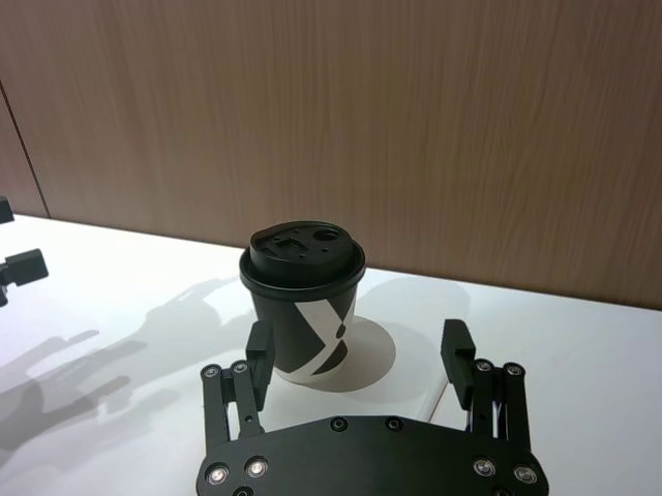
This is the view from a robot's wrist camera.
Taking depth into account, the cup @ x=302, y=311 and pixel x=450, y=26 are 26.0 centimetres apart.
The z-distance from the camera to the cup @ x=302, y=311 is 26.6 centimetres.
From the lens, pixel x=647, y=332 is about 36.6 centimetres away.
